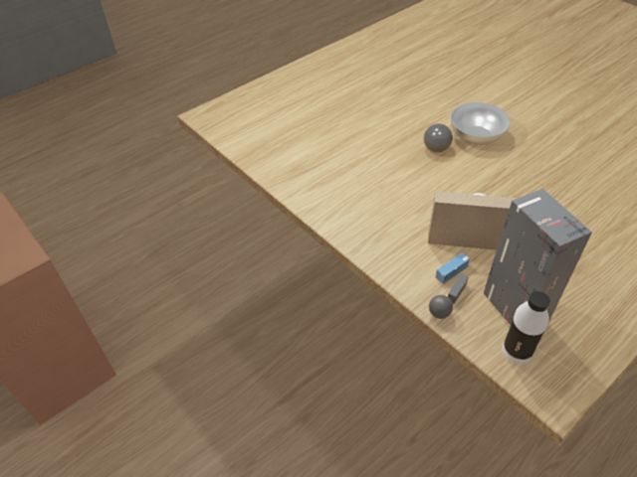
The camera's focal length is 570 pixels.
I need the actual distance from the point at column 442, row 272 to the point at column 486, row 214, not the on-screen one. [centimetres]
14
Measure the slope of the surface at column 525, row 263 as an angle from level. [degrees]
90
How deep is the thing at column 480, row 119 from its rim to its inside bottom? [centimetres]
4
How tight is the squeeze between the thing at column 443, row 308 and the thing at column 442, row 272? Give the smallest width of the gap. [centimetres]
5
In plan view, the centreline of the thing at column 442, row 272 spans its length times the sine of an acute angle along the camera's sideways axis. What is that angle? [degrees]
55
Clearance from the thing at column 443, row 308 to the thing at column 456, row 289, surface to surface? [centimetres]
1
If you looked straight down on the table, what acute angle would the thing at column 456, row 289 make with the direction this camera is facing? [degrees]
36
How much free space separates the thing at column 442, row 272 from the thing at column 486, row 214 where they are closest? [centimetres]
4
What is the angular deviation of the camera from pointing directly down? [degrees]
42
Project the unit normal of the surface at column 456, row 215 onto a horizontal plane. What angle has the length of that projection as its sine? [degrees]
90
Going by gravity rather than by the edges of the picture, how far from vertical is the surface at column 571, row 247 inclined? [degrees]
0
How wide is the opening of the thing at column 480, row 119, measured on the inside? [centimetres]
13
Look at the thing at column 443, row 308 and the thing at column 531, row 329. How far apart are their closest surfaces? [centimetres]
10
